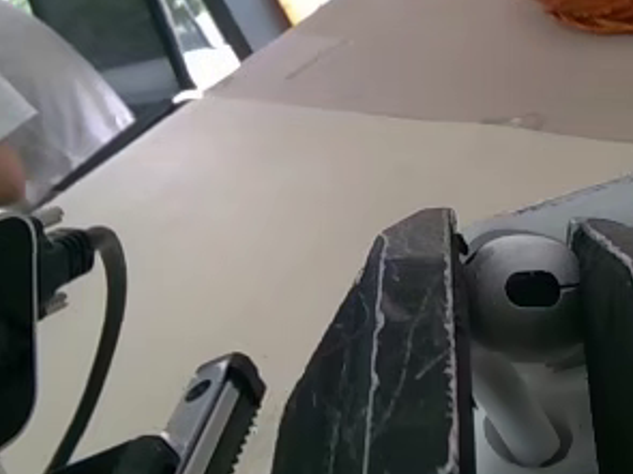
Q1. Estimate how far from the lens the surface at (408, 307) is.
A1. 2.9 inches

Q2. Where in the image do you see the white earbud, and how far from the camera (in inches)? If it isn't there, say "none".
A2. (520, 282), 3.7 inches

